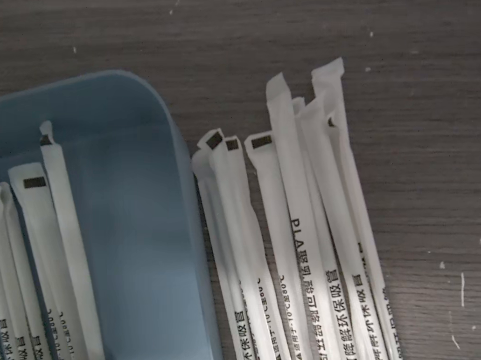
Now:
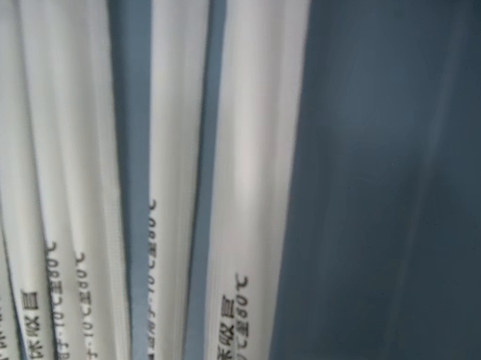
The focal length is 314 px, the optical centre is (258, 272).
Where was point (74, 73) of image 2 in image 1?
[53, 237]
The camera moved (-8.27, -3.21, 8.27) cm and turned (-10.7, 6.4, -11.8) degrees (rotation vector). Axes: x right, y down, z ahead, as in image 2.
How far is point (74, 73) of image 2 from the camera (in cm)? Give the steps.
Match in image 1: (53, 237)
Lens distortion: small, but non-square pixels can throw off triangulation
Estimated depth ≈ 7.2 cm
